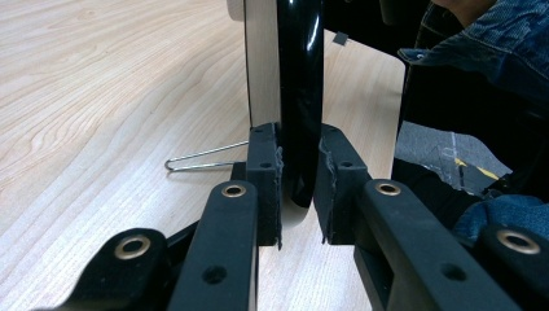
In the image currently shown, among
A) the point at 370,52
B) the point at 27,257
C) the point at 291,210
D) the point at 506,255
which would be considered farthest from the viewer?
the point at 370,52

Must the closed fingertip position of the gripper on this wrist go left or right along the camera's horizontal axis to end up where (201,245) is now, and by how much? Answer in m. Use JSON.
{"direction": "left", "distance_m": 0.020}

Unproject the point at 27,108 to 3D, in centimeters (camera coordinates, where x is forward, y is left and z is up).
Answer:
(23.7, 21.0, 4.0)

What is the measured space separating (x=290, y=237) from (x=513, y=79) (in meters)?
0.25

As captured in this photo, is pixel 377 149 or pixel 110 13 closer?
pixel 377 149

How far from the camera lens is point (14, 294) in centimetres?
15.2

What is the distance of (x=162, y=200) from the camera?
0.680 ft

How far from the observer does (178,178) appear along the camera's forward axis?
223 millimetres

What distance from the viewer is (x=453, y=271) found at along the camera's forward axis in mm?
52

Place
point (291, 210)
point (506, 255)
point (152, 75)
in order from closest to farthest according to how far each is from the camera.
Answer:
point (506, 255)
point (291, 210)
point (152, 75)

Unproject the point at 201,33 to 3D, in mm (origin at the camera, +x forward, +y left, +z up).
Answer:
(385, 100, 169)

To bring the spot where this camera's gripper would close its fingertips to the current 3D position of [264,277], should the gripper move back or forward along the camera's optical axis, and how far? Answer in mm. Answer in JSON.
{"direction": "forward", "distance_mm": 78}

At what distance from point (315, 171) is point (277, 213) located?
2.2 centimetres

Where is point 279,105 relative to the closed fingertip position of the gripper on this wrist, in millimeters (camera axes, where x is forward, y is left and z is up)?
(-15, 3, 12)

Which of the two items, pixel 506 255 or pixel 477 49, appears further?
pixel 477 49

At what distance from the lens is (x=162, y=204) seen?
0.674ft

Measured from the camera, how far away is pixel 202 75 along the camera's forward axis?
320 millimetres

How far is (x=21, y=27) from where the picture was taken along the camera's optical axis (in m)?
0.31

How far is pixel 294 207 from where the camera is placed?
10.1 centimetres

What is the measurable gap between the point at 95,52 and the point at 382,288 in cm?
35.9

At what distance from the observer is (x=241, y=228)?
0.06 m

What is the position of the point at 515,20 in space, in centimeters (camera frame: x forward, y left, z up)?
(22.8, -19.7, 11.1)

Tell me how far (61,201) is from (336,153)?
0.643 ft

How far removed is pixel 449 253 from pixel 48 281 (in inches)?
7.89

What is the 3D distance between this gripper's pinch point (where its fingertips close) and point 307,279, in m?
0.12

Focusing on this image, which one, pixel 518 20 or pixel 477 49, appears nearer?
pixel 518 20

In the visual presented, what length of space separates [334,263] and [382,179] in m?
0.14
